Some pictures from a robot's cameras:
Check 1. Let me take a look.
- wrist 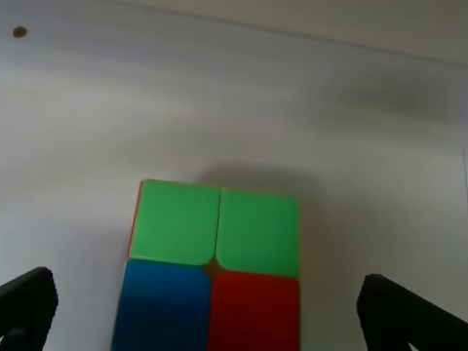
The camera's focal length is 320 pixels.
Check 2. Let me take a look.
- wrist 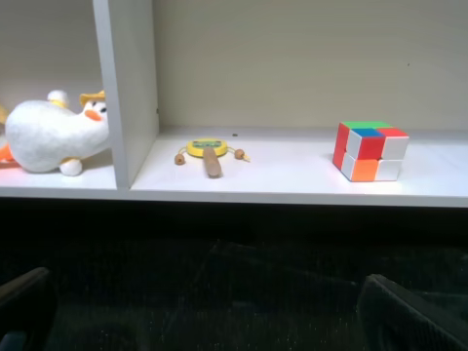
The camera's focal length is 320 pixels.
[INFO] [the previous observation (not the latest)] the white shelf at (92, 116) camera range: 16 centimetres.
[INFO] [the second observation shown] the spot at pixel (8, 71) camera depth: 41 centimetres.
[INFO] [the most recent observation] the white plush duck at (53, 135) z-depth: 30 centimetres.
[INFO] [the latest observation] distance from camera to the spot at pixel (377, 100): 48 centimetres.
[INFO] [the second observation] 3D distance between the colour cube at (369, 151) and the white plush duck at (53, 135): 31 centimetres.
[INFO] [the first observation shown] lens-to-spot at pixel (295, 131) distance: 17 centimetres.
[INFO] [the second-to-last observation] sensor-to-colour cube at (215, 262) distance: 9 centimetres.
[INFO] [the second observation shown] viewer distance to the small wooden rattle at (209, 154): 37 centimetres.
